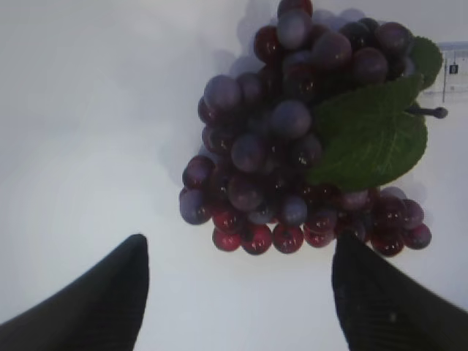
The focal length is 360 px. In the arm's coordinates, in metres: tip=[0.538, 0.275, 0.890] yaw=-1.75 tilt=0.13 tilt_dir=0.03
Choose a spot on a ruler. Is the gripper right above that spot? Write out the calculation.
Ruler: at (449, 88)
Spot straight below the gripper: (243, 200)
Offset right in the picture ≈ 0.126 m
Offset up in the picture ≈ 0.052 m
Picture right, in the arm's axes = (cos(yaw), sin(yaw)) = (cos(-1.75), sin(-1.75)) = (-0.178, -0.984)
Picture up, in the arm's axes = (-sin(yaw), cos(yaw)) = (0.984, -0.178)
Move = offset right · picture right + offset up · picture up = 0.126 · (-0.178, -0.984) + 0.052 · (0.984, -0.178) = (0.029, -0.133) m
Goal = tip + move = (0.538, 0.275) + (0.029, -0.133) = (0.567, 0.142) m
Length of the move = √(0.029² + (-0.133)²) = 0.136 m
Lined up (within 0.02 m)? 0.136 ≥ 0.02, so no
